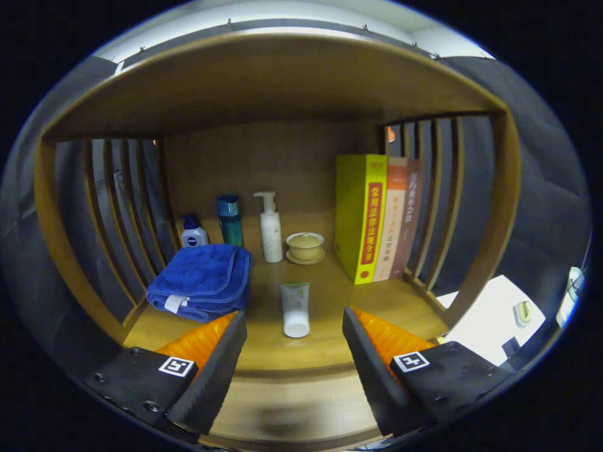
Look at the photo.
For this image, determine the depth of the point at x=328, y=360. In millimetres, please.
257 mm
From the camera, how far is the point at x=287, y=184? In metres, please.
0.494 m
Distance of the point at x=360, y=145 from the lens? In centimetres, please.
47.3 cm
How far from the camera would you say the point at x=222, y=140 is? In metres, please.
0.431 m
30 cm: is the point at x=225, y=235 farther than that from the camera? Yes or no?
yes
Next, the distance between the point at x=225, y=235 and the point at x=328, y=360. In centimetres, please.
38.5 cm
